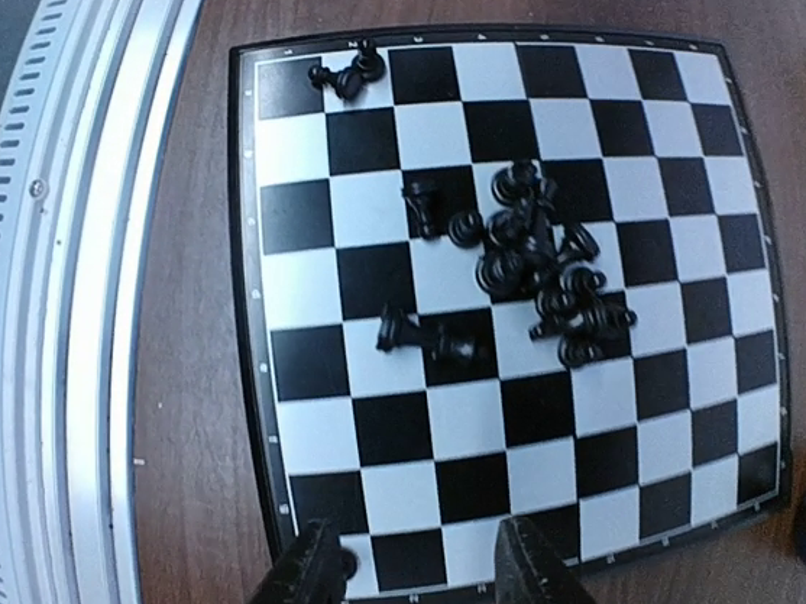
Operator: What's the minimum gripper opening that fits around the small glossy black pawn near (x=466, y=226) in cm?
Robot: 1.5
